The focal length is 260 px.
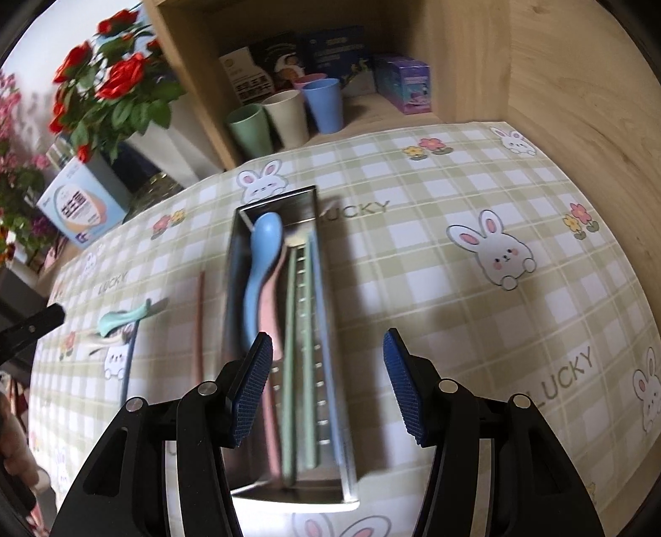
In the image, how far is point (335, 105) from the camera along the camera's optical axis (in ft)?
1.368

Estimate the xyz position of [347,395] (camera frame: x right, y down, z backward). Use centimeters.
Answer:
(1.4, 9.7, -18.2)

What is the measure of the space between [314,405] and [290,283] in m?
0.117

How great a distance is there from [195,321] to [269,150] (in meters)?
0.342

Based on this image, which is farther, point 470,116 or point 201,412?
point 470,116

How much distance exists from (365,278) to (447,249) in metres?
0.088

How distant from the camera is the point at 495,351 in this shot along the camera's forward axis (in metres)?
0.173

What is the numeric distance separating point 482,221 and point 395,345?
220 millimetres

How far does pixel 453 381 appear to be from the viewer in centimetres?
7.5

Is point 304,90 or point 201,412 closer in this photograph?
point 201,412

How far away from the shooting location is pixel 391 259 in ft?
0.803

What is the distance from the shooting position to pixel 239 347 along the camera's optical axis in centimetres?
20.2

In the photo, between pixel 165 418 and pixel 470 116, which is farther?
pixel 470 116

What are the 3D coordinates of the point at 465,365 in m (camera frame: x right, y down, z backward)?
(0.106, 0.075, -0.175)

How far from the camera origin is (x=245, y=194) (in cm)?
36.3

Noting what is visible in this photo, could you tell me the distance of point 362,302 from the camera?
225mm

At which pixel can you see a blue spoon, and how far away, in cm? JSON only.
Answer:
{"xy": [262, 248], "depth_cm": 25.9}

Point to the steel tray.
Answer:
[330, 417]

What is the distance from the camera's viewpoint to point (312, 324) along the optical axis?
0.733 feet
